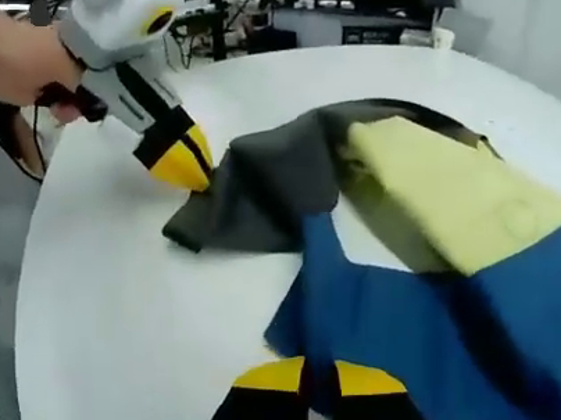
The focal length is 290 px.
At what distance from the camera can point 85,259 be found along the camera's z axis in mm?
189

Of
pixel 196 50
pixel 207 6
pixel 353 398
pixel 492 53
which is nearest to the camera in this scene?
pixel 353 398

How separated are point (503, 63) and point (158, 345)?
2.656 metres

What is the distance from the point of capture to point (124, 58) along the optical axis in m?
0.179

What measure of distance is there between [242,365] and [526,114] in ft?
2.017

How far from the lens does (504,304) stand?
0.110 meters

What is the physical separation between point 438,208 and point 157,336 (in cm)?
18.1

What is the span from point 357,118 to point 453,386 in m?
0.202

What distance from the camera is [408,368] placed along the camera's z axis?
0.395 ft

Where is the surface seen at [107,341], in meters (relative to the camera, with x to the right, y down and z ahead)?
(-0.106, 0.076, 0.141)

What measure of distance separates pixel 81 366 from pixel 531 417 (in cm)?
25.6

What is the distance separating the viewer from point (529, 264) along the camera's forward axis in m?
0.117

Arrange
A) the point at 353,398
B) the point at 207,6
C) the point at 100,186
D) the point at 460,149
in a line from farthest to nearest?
the point at 207,6, the point at 100,186, the point at 460,149, the point at 353,398

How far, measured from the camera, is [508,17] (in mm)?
1388

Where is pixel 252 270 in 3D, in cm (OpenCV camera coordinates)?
(-1.8, 3.7, 17.7)

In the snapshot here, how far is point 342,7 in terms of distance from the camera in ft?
7.123

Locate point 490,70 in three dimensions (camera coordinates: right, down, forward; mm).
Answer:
(631, -452, 661)

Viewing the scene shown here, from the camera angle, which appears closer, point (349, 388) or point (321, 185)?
point (349, 388)

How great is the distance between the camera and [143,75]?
0.668 feet

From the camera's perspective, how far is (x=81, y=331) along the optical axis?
0.145m

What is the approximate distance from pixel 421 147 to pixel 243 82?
13.57 inches

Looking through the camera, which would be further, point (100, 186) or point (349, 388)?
point (100, 186)

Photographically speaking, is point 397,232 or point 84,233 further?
point 84,233
